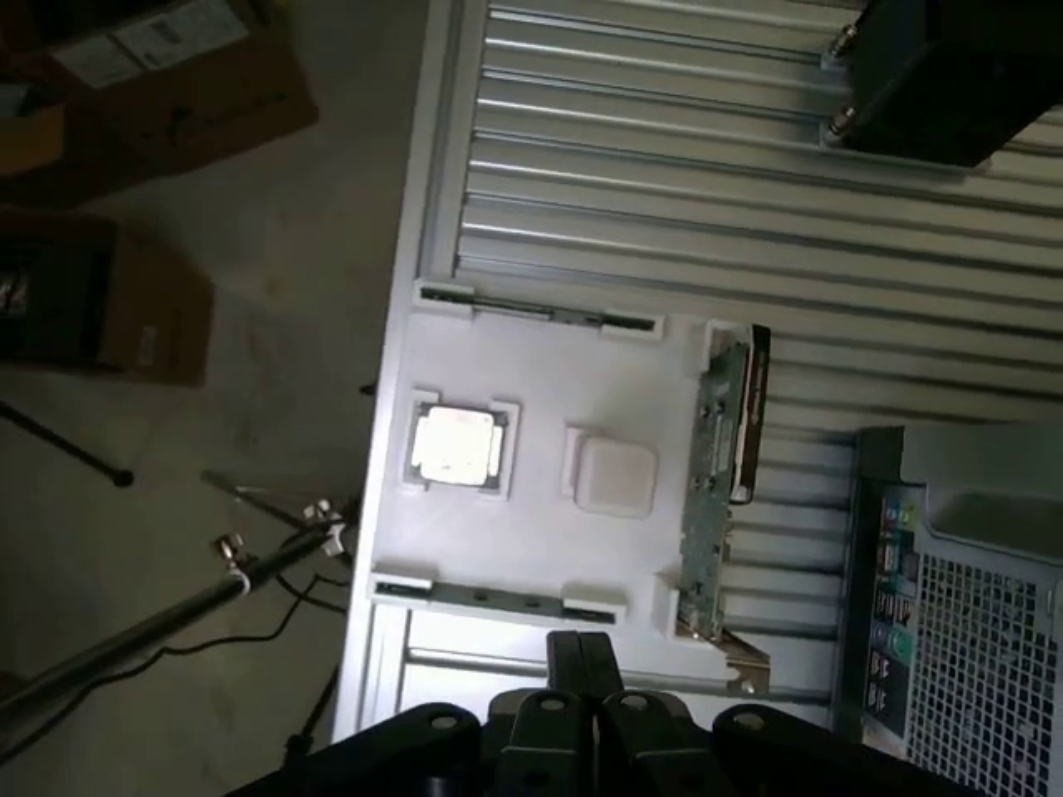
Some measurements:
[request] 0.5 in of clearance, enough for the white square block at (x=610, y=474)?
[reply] no
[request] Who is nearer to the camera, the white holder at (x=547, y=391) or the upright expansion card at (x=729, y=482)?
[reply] the upright expansion card
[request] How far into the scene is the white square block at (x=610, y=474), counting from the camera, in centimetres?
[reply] 24.4 cm
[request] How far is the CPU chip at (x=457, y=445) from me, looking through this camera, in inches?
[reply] 14.7 in
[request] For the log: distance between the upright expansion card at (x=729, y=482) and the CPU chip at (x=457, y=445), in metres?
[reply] 0.150 m
